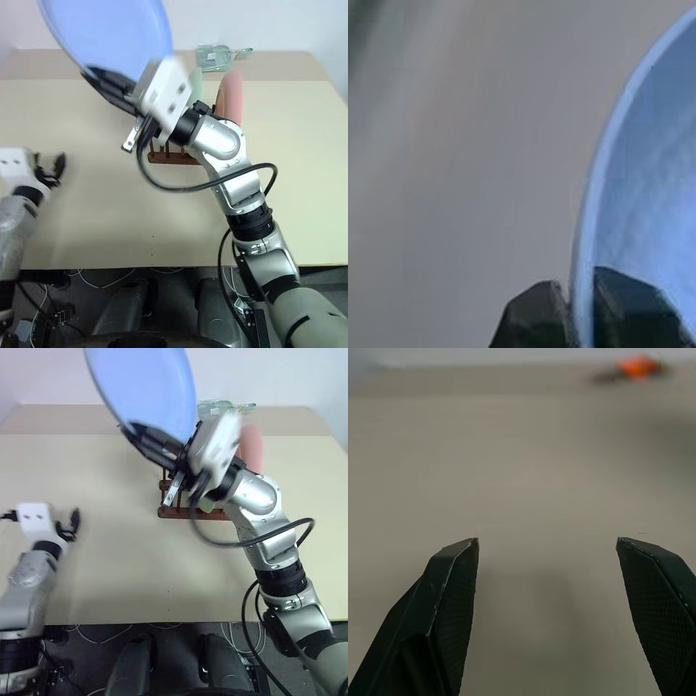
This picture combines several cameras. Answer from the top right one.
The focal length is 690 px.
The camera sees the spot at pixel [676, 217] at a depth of 13 cm.
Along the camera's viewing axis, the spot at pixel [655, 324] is 7 cm out.
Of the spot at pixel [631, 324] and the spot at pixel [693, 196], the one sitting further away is the spot at pixel [693, 196].
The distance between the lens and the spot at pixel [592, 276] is 9 cm.
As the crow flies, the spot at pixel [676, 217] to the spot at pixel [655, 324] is 5 cm.
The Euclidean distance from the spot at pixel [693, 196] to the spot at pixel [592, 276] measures 5 cm.
